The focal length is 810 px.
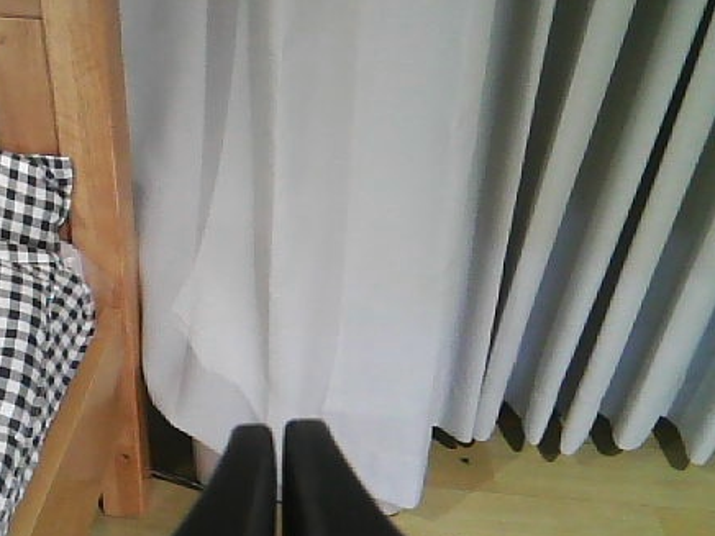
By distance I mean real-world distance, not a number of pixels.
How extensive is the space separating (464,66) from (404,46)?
2.80 inches

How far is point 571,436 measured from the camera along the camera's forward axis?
1361 millimetres

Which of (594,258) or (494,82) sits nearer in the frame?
(494,82)

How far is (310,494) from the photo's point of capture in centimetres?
9.4

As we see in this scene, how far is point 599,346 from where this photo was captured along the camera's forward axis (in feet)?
4.14

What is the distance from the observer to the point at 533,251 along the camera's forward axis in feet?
3.83

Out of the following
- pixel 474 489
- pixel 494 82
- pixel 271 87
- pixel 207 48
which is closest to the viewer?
pixel 271 87

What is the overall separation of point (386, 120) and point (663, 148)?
39.4cm

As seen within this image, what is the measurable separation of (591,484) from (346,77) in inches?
32.94

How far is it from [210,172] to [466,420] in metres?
0.62

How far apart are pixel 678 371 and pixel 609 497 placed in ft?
0.77

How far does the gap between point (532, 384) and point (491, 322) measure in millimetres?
192

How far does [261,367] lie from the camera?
1.06 meters

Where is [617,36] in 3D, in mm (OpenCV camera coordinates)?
(308, -276, 1016)

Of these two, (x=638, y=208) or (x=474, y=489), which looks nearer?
(x=638, y=208)

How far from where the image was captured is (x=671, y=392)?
4.512 ft

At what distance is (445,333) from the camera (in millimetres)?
1089

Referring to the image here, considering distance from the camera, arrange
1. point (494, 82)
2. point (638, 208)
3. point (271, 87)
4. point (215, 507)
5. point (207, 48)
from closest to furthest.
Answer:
1. point (215, 507)
2. point (271, 87)
3. point (207, 48)
4. point (494, 82)
5. point (638, 208)

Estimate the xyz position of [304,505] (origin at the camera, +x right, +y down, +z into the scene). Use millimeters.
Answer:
(-6, 27, 92)

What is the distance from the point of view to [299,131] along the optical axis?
91.7cm

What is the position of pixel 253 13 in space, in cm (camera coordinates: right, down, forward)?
(-11.3, -27.7, 88.2)

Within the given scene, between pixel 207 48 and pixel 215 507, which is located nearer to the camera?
pixel 215 507

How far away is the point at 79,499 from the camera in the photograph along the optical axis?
84.5 cm
